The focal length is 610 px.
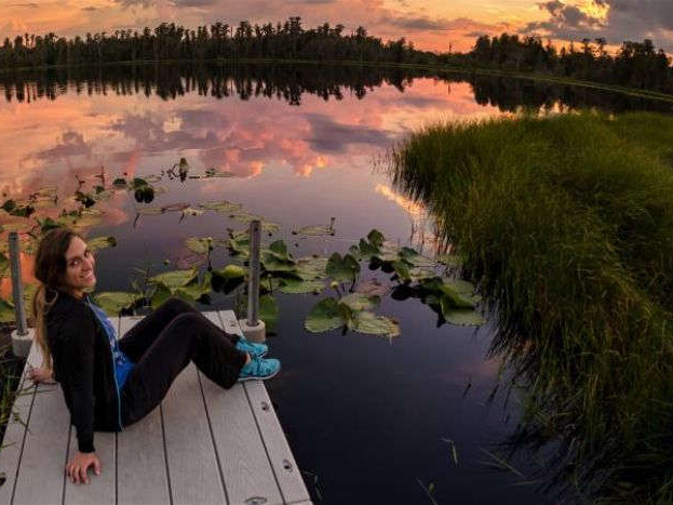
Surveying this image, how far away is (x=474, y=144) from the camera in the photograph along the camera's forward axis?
42.2ft

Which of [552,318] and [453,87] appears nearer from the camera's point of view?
[552,318]

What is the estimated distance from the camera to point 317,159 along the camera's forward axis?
19006 mm

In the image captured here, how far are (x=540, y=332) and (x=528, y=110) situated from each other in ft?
44.8

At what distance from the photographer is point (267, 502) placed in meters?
3.29

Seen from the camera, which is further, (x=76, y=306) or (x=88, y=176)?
(x=88, y=176)

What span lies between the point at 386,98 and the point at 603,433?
123ft

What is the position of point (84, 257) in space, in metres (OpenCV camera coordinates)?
(-1.46, 0.03, 3.47)

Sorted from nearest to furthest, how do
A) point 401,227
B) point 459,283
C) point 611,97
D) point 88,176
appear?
point 459,283, point 401,227, point 88,176, point 611,97

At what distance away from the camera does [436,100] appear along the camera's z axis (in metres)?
40.2

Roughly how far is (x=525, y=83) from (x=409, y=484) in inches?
2854

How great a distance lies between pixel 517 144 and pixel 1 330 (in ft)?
33.8

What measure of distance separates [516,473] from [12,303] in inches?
217

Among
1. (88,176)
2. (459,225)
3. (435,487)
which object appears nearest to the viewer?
(435,487)

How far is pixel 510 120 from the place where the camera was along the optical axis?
1703cm

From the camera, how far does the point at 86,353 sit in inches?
131

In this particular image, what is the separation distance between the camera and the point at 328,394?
229 inches

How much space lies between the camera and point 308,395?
5.81 meters

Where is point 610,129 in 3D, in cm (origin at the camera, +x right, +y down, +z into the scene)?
(746, -335, 1667)

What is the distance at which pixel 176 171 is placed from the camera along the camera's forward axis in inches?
633

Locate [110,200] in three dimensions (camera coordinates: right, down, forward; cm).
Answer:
(-462, -106, 1230)

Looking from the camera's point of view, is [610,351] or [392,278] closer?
[610,351]

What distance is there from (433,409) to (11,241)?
3985 millimetres
